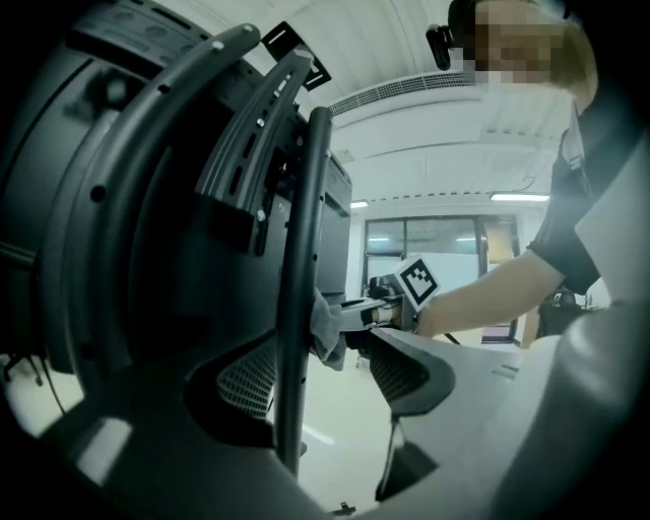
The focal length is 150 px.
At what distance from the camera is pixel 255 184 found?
0.574 ft

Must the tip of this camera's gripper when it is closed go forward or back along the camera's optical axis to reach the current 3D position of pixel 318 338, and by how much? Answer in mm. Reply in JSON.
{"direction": "forward", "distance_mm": 66}

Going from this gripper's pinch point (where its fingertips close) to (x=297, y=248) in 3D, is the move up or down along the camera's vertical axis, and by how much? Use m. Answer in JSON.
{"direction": "up", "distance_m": 0.065}

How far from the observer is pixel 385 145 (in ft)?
4.69

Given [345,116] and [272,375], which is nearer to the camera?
[272,375]

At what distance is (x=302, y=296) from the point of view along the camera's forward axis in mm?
197

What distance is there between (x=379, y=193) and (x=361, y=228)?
0.99 m

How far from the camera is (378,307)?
19.3cm

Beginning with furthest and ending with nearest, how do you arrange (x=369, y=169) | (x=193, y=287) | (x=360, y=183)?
1. (x=360, y=183)
2. (x=369, y=169)
3. (x=193, y=287)

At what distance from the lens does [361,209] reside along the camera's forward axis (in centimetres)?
375.1

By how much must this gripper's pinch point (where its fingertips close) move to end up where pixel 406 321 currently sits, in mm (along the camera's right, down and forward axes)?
(104, 35, 75)

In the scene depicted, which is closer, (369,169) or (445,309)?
(445,309)

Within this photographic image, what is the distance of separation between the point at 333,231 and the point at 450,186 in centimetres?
321.7

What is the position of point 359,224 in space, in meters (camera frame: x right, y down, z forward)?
(0.894, -0.810, 3.812)

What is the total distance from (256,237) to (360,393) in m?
1.75

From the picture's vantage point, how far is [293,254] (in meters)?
0.20

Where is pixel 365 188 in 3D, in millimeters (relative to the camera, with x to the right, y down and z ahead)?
(846, -1407, 2948)

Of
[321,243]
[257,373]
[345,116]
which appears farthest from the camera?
[345,116]

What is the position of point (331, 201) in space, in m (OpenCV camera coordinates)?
(0.019, -0.138, 0.371)

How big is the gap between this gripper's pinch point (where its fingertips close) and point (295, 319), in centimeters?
9.7

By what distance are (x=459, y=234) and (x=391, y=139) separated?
279.1 cm

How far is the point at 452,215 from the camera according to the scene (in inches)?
111.95

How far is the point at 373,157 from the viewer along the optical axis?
1702 mm

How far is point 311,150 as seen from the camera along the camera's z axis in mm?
227

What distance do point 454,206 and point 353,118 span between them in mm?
2949

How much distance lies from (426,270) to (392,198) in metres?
3.57

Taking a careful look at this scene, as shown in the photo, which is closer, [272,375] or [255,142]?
[272,375]
